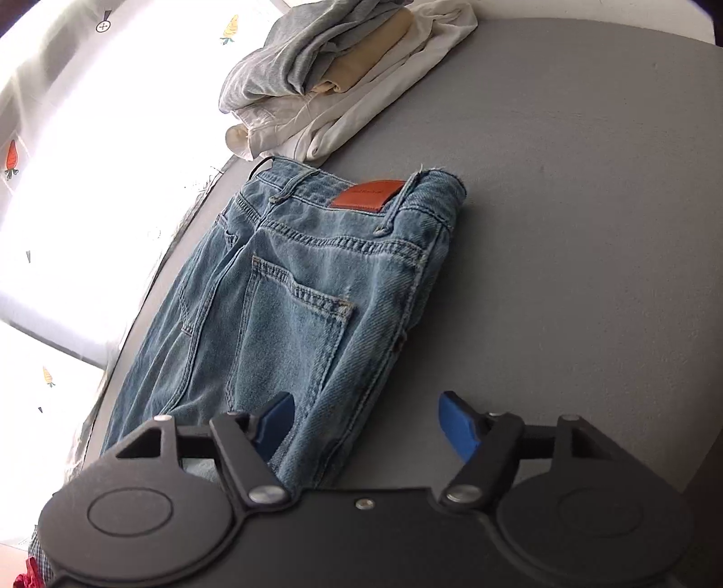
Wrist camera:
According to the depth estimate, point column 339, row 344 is 175 mm from the camera.
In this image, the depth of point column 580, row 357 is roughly 131 mm.
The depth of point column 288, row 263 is 233 mm.
